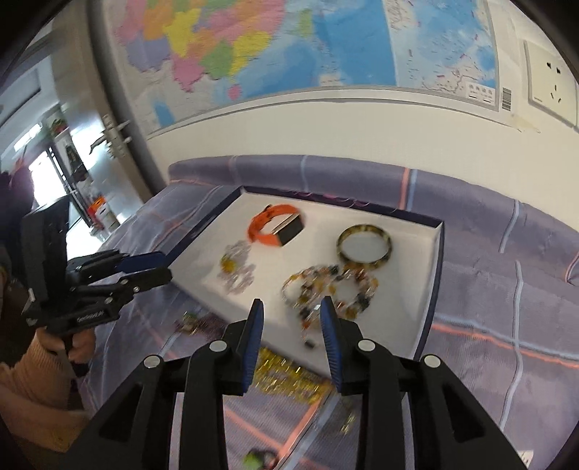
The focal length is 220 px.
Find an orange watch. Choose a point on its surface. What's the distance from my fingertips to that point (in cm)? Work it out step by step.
Where the fingertips would meet: at (292, 311), depth ~ 12.9 cm
Orange watch: at (292, 226), depth ~ 26.4 cm
Forward = object depth - fingertip depth = 26.4 - 12.9 = 13.5 cm
Right of the fingertips ~ 0.1 cm
Down from the fingertips ~ -6.5 cm
Total distance = sqrt(forward**2 + right**2 + down**2) = sqrt(13.5**2 + 0.1**2 + (-6.5)**2) = 15.0 cm
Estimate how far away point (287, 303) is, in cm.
21.3
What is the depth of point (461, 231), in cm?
22.1
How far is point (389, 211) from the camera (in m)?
0.231
